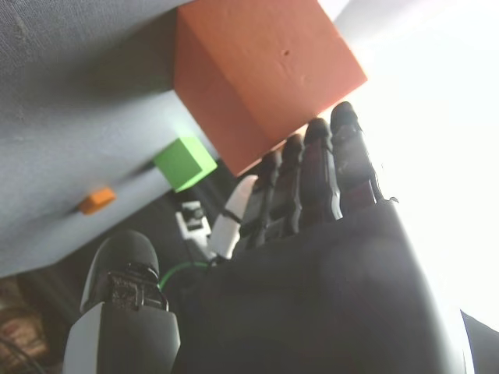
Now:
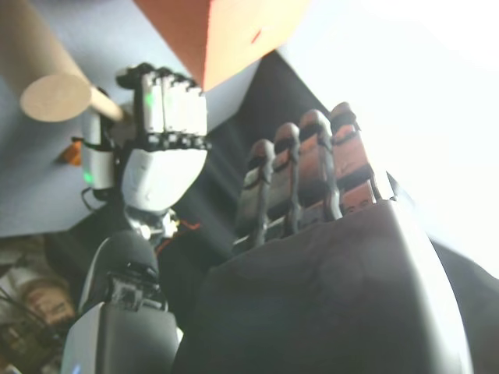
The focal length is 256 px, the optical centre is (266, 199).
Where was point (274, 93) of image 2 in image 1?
hidden
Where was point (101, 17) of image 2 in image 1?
[148, 108]
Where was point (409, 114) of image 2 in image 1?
[393, 170]
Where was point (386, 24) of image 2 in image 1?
[376, 94]
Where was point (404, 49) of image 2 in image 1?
[391, 116]
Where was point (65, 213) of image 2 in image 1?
[59, 250]
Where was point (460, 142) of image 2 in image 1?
[437, 198]
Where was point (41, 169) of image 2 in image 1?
[54, 220]
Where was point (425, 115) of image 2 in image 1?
[407, 172]
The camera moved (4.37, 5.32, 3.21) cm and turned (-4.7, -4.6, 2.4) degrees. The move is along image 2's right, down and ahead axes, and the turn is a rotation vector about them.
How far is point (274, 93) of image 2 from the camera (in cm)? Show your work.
Match in image 1: hidden, so can't triangulate
Depth by eye: about 80.4 cm
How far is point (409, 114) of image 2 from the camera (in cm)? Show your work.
Match in image 1: (393, 170)
Lens distortion: small
Without the rotation = (393, 170) rotated by (4.7, 4.6, -2.4) degrees = (420, 141)
Parallax in y = 141 - 114 = 27 px
Pixels from centre = 141 - 199 = -58 px
Depth = (focal length * move down - pixels from centre * move ahead) / parallax = (256 * 5.32 - (-58) * 3.21) / 27 = (1361.92 - (-186.18)) / 27 = 1548.1 / 27 = 57.3 cm
